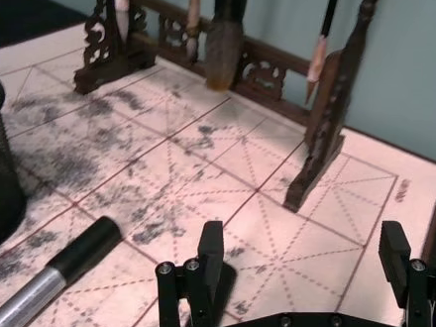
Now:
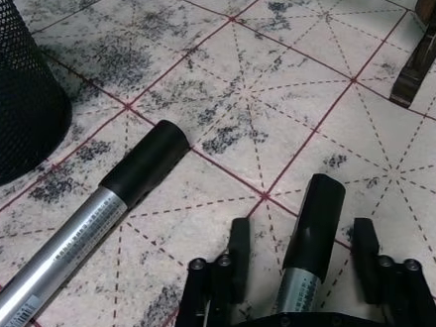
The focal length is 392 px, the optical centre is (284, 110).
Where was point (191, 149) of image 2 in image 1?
[123, 240]
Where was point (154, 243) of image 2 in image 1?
[83, 314]
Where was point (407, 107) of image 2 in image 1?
[296, 212]
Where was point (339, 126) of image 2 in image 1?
[241, 225]
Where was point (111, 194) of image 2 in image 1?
[54, 273]
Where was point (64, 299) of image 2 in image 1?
out of view
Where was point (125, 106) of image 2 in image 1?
[73, 204]
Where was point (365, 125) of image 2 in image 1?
[261, 225]
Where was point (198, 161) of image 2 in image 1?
[128, 249]
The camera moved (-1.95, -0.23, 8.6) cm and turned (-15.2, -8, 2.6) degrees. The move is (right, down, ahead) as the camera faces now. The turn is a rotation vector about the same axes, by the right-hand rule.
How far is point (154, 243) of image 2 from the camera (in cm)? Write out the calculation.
Match in image 1: (83, 314)
Lens distortion: small
With the camera's turn undone = (83, 314) rotated by (15.2, 8, -2.6) degrees = (168, 195)
Shift in y = 195 - 243 = -48 px
Pixels from centre = 195 - 110 = 85 px
Depth = (focal length * move down - pixels from centre * move ahead) / shift = (392 * (-0.23) - 85 * 8.6) / (-48) = (-90.16 - 731) / (-48) = -821.16 / (-48) = 17.1 cm
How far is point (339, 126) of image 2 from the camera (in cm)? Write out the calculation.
Match in image 1: (241, 225)
Lens distortion: small
With the camera's turn undone = (241, 225) rotated by (15.2, 8, -2.6) degrees = (300, 118)
Shift in x = 300 - 339 = -39 px
Pixels from centre = 300 - 284 = 16 px
Depth = (focal length * move right - pixels from centre * move ahead) / shift = (392 * (-1.95) - 16 * 8.6) / (-39) = (-764.4 - 137.6) / (-39) = -902 / (-39) = 23.1 cm
